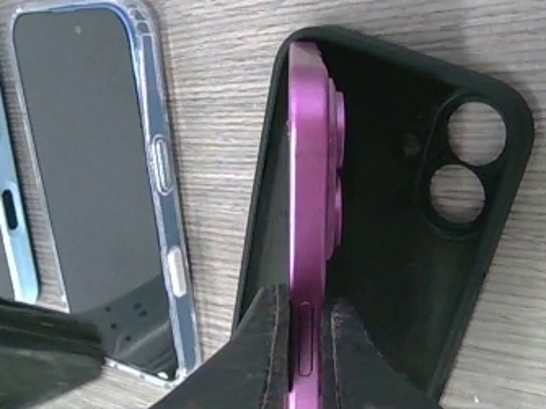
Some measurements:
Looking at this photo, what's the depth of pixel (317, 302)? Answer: 5.1 inches.
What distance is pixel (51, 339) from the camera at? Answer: 7.7 inches.
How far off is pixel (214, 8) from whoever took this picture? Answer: 8.1 inches.
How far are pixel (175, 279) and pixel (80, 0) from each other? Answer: 4.1 inches.
